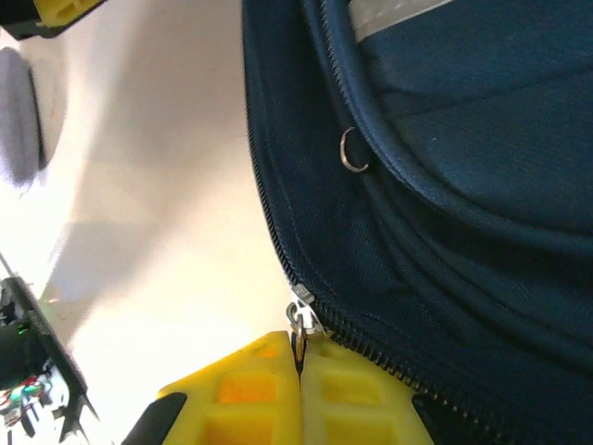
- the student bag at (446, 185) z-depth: 4.7 inches
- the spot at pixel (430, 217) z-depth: 4.9 inches
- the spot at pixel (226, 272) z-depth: 8.1 inches
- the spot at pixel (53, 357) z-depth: 13.4 inches
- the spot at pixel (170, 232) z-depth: 9.3 inches
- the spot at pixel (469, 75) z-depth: 4.5 inches
